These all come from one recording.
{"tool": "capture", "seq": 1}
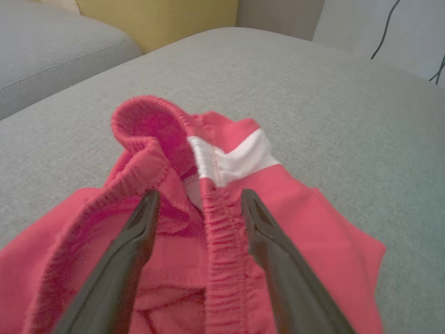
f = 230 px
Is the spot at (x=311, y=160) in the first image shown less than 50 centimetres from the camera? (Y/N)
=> Y.
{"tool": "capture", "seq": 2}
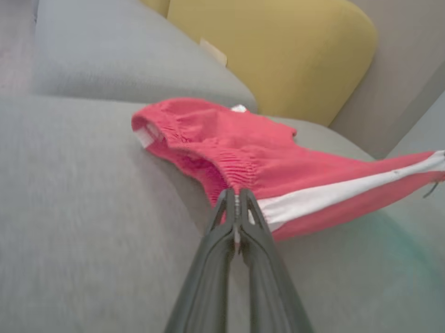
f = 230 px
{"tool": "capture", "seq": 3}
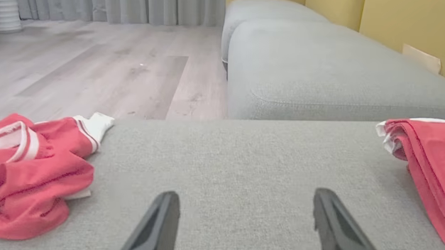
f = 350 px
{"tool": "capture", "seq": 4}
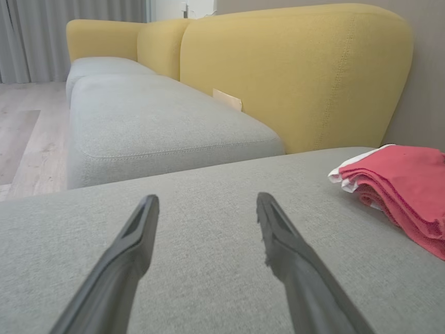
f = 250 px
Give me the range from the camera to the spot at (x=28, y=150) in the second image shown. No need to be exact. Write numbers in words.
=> Nineteen centimetres.
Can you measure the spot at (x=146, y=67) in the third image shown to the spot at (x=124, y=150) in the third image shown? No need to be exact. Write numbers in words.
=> One hundred ninety-two centimetres.
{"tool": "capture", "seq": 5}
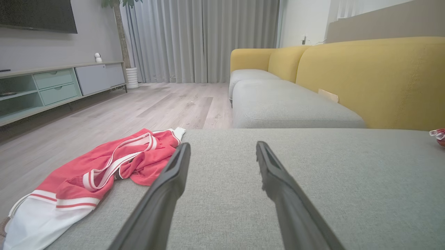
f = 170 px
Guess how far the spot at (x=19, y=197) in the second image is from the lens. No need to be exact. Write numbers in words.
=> Sixteen centimetres.
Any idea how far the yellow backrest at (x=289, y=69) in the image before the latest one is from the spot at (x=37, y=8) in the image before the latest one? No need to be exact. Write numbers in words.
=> Three hundred thirty-eight centimetres.
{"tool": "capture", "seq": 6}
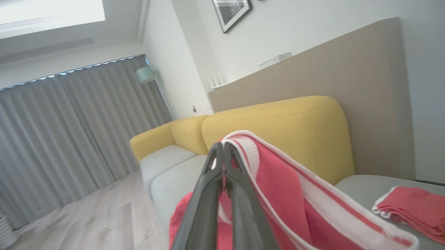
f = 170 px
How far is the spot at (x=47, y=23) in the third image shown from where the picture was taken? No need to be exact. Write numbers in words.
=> Three hundred sixty-eight centimetres.
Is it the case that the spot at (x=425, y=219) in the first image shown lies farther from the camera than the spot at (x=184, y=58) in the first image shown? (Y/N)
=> N.
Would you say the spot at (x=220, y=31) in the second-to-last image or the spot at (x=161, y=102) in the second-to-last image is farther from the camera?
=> The spot at (x=220, y=31) in the second-to-last image.
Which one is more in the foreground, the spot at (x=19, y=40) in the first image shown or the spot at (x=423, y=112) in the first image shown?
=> The spot at (x=423, y=112) in the first image shown.
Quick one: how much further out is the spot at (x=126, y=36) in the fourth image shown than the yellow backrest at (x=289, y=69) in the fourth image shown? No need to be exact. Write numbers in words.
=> One hundred sixty-nine centimetres.
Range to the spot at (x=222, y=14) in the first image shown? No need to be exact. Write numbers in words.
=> Sixty-eight centimetres.
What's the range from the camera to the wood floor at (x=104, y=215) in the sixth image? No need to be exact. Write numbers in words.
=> One hundred ninety-five centimetres.
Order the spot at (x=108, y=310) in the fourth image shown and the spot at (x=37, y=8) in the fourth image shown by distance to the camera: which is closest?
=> The spot at (x=108, y=310) in the fourth image shown.
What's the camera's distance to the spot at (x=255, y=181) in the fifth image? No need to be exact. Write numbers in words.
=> Thirty centimetres.
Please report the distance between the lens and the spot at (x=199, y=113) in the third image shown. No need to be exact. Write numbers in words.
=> One hundred fifty-six centimetres.
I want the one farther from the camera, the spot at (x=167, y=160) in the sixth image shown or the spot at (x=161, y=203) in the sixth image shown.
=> The spot at (x=167, y=160) in the sixth image shown.
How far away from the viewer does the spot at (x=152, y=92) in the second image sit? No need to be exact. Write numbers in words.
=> Fifty-two centimetres.
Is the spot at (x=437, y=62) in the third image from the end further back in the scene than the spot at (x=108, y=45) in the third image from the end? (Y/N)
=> N.
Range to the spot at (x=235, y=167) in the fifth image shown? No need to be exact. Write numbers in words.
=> Thirty-four centimetres.
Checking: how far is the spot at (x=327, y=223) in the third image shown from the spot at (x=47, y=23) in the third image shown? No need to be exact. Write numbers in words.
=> Four hundred thirteen centimetres.
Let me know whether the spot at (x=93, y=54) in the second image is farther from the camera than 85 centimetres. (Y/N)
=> N.
